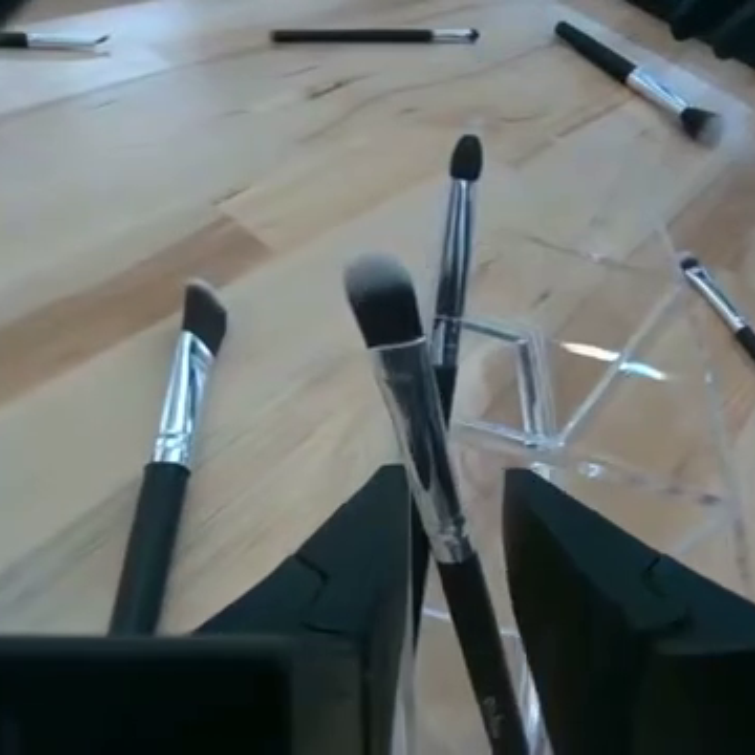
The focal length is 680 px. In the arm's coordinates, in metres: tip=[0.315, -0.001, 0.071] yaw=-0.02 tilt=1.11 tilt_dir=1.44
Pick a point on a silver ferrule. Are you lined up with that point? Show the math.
Silver ferrule: at (173, 443)
Spot straight below the gripper: (358, 689)
Offset right in the picture: about -0.060 m
Offset up in the picture: about 0.062 m
Picture right, in the arm's axes = (cos(yaw), sin(yaw)) = (cos(-0.02), sin(-0.02)) = (1.000, -0.020)
Picture up, in the arm's axes = (-sin(yaw), cos(yaw)) = (0.020, 1.000)
Move = offset right * picture right + offset up * picture up = -0.060 * (1.000, -0.020) + 0.062 * (0.020, 1.000) = (-0.059, 0.063) m
Goal = tip + move = (0.315, -0.001) + (-0.059, 0.063) = (0.256, 0.062) m
Distance to move = sqrt((-0.059)^2 + 0.063^2) = 0.086 m
Lined up (within 0.02 m)? 0.086 >= 0.02, so no
